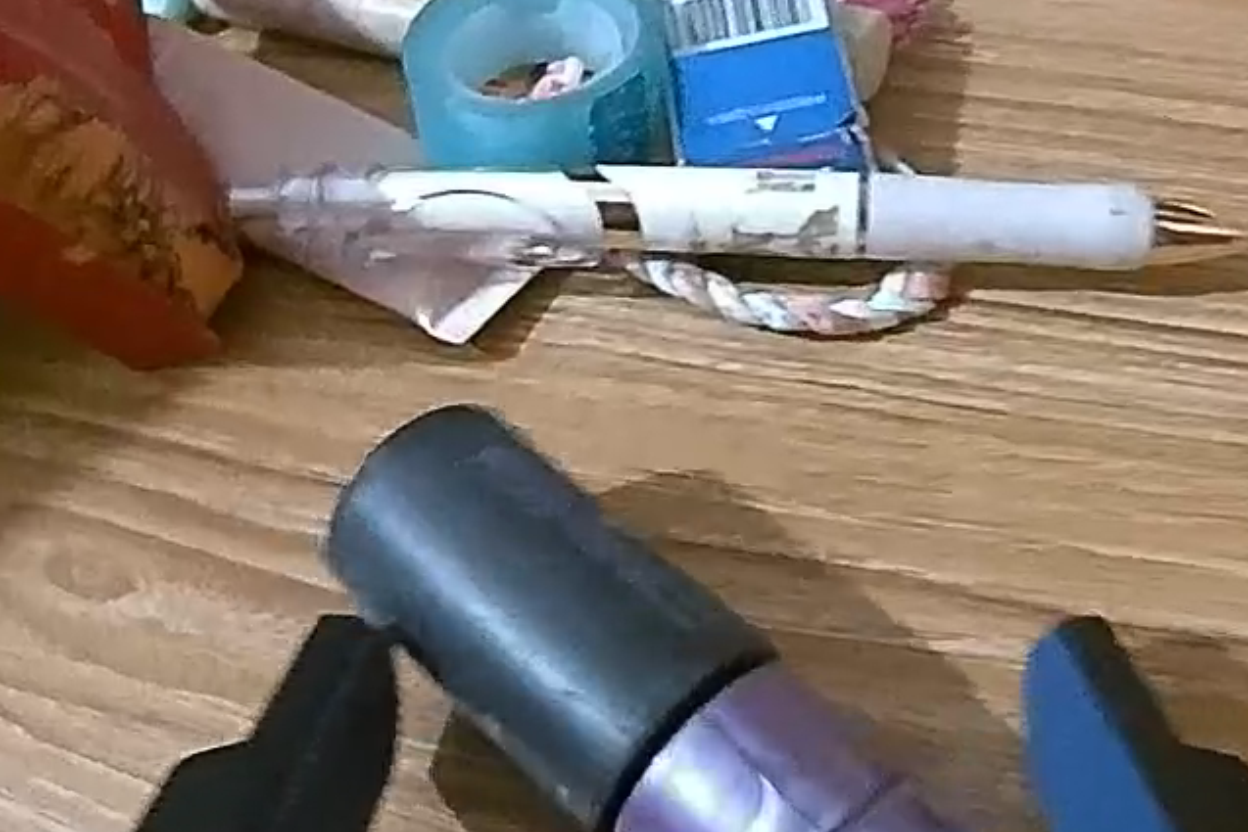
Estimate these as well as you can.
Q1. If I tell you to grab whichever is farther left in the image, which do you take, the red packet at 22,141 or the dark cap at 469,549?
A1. The red packet

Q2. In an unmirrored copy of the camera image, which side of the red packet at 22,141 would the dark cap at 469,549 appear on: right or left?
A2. Right

